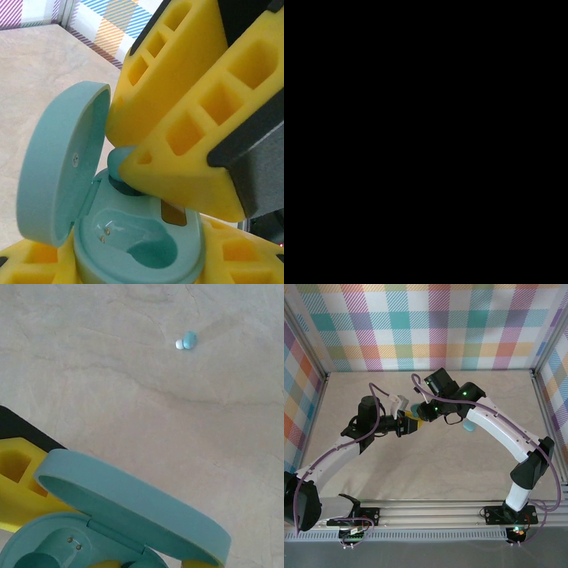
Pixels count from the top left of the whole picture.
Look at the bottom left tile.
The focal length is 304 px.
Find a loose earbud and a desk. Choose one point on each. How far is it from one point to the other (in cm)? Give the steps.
Loose earbud: pixel (187, 340), depth ≈ 37.2 cm
Desk: pixel (272, 429), depth ≈ 34.7 cm
Offset in the image plane ≈ 14.6 cm
Depth offset = 37.2 - 34.7 = 2.5 cm
Straight-line distance = √(offset in the image plane² + depth offset²) = √(14.6² + 2.5²) = 14.8 cm
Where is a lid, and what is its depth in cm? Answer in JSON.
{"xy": [132, 507], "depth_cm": 7.1}
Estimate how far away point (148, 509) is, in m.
0.072
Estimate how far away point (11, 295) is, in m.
0.448
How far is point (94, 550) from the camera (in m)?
0.099
